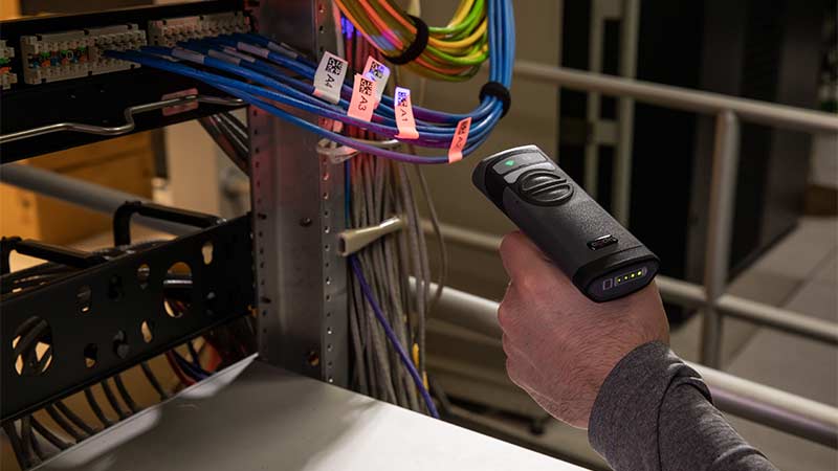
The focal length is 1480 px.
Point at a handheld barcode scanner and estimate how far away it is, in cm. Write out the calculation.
Location: (566, 223)
Edge pixels: (486, 158), (639, 288)
Size in pixels = sqrt((639 - 486)**2 + (288 - 158)**2) = 201 px
Actual size ~ 14.6 cm
Distance = focal length * actual size / size in pixels = 1480 * 14.6 / 201 = 107.5 cm
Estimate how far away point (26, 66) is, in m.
1.085
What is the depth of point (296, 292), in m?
1.331
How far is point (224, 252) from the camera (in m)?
1.302
